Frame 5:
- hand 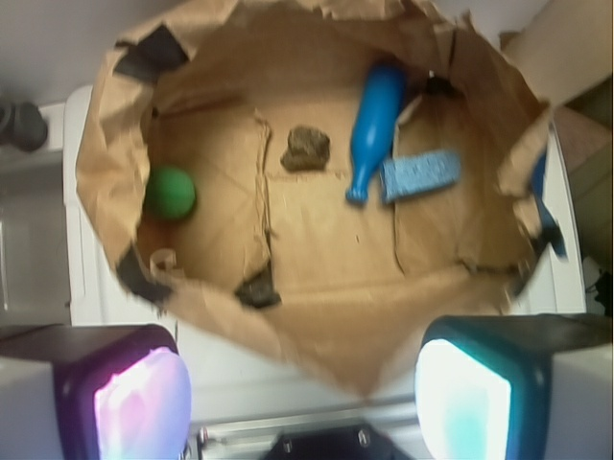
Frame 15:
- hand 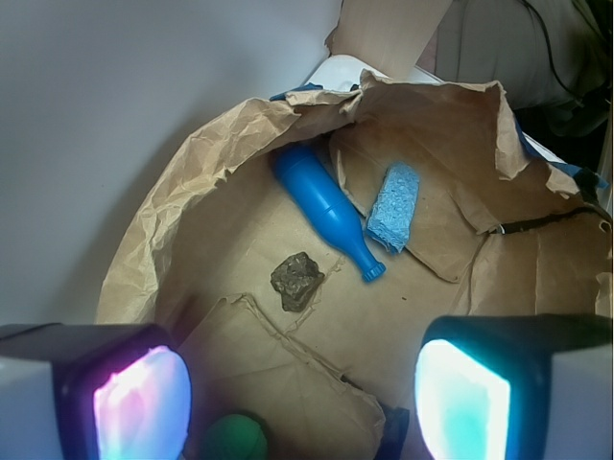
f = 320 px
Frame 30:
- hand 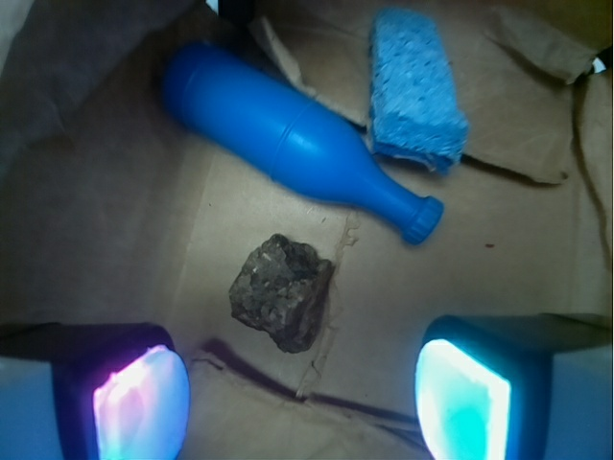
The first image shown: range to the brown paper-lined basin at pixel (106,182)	16 cm.
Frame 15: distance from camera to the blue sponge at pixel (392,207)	22 cm.
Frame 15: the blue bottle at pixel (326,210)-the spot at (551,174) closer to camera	The spot at (551,174).
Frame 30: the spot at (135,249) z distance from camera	12 cm.
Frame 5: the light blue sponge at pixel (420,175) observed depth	24 cm.
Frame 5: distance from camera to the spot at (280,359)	14 cm.
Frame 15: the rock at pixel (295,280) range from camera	21 cm.
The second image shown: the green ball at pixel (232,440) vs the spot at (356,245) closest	The green ball at pixel (232,440).
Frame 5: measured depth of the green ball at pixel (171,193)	23 cm.
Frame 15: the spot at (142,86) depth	13 cm.
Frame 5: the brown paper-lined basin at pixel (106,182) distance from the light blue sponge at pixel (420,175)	21 cm.
